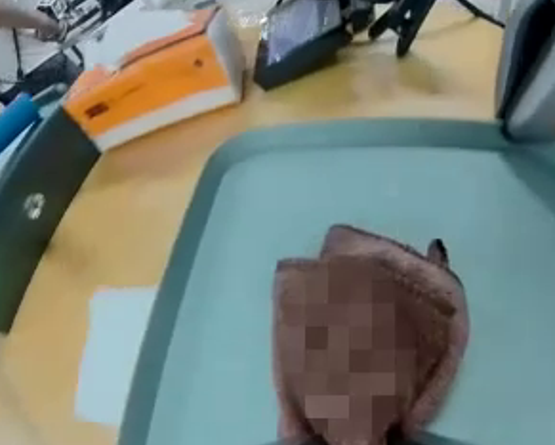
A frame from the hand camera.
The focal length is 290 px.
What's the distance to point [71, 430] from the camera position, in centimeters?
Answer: 13.1
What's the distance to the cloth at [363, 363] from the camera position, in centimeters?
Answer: 10.4
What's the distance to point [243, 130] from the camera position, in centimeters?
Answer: 24.1
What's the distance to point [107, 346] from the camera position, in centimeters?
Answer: 15.9
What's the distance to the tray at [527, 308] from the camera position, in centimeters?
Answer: 10.6
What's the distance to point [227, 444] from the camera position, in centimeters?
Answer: 10.7
